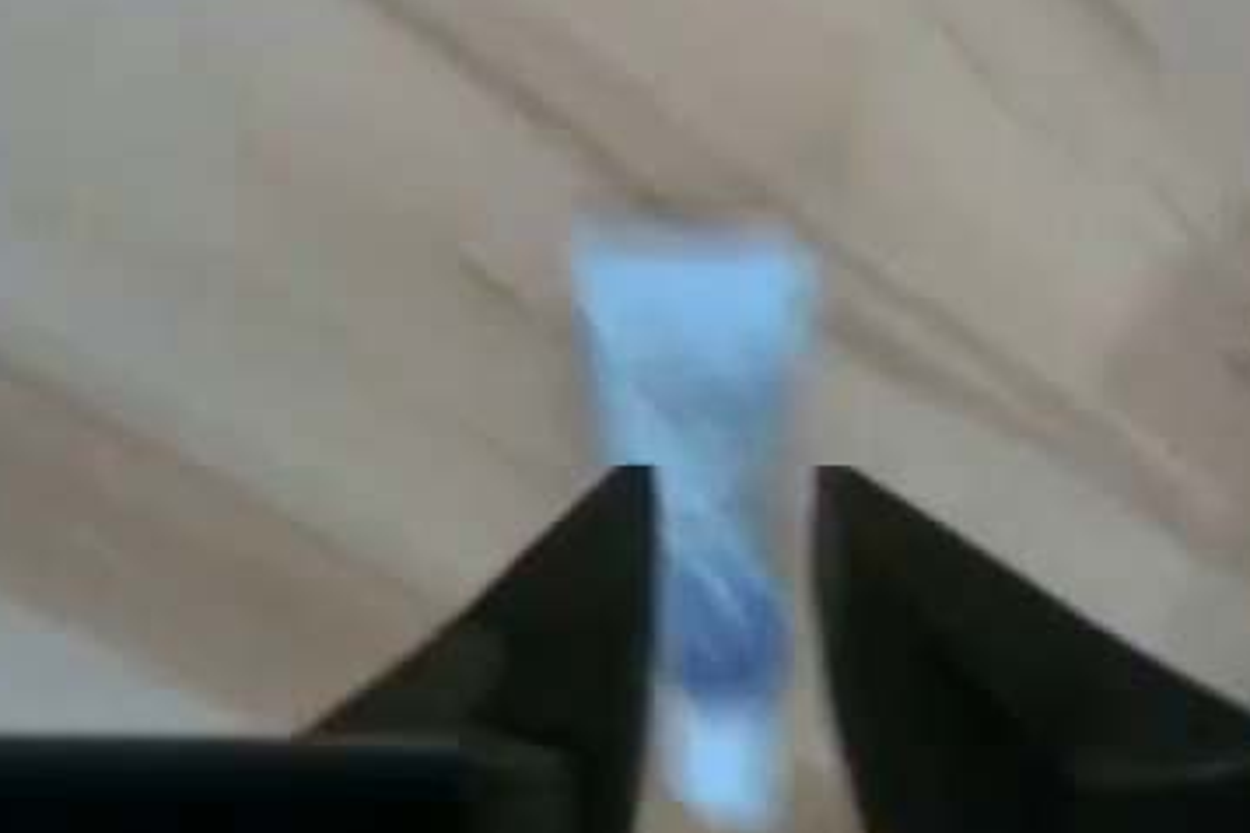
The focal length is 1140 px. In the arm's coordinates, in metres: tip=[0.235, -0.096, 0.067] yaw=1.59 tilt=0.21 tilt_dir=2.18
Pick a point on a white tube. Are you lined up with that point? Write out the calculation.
White tube: pixel (698, 432)
Spot straight below the gripper: (609, 313)
Offset right in the image ≈ 0.016 m
Offset up in the image ≈ -0.022 m
Image right, in the arm's axes = (cos(yaw), sin(yaw)) = (cos(1.59), sin(1.59)) = (-0.019, 1.000)
Image up, in the arm's axes = (-sin(yaw), cos(yaw)) = (-1.000, -0.019)
Move = offset right · image right + offset up · image up = 0.016 · (-0.019, 1.000) + (-0.022) · (-1.000, -0.019) = (0.022, 0.016) m
New position = tip + move = (0.235, -0.096) + (0.022, 0.016) = (0.257, -0.080) m
Distance to move = √(0.022² + 0.016²) = 0.027 m
Lined up (within 0.02 m)? 0.027 ≥ 0.02, so no
